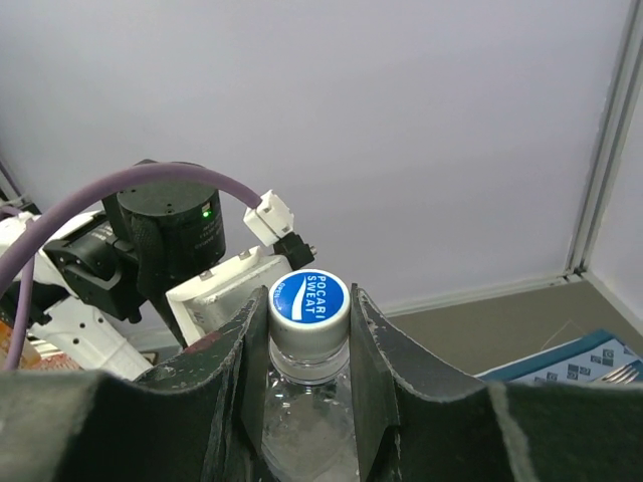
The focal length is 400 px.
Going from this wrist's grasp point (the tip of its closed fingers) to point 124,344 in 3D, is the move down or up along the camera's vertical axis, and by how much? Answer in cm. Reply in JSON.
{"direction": "down", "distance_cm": 10.8}

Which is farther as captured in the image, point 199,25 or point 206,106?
point 206,106

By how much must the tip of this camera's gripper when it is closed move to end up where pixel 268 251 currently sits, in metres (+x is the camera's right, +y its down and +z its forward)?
(-0.021, -0.017, 0.037)

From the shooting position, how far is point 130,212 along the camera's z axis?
0.21m

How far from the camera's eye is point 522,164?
70.2 centimetres

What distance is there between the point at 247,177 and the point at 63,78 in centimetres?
30.1

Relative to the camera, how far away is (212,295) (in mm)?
157

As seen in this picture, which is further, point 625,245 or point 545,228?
point 545,228

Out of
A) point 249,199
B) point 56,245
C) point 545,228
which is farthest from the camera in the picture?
point 545,228

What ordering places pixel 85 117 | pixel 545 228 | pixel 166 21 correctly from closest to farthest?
pixel 166 21 → pixel 85 117 → pixel 545 228

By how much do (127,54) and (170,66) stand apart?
0.197 feet

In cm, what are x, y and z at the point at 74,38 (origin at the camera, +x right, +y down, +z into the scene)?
(-34.4, -28.7, 54.2)

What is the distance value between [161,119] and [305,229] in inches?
12.11

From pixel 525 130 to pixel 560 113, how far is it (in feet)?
0.19

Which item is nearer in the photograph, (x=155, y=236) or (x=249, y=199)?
(x=249, y=199)

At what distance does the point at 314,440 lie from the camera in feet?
0.49

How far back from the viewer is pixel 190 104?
603 mm

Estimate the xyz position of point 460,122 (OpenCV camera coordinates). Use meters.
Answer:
(0.231, -0.203, 0.651)

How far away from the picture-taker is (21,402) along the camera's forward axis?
0.03m

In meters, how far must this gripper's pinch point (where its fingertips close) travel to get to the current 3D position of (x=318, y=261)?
0.64

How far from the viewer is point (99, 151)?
632 millimetres

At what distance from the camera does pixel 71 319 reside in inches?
18.01

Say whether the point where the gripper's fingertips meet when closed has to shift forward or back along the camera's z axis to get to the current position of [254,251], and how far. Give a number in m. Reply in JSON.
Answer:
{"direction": "forward", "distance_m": 0.032}

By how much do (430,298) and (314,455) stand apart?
2.390 feet

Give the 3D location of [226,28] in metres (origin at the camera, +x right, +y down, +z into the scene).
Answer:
(-0.133, -0.303, 0.548)

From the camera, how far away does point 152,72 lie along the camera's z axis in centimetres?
57.3

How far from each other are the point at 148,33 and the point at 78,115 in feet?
0.57
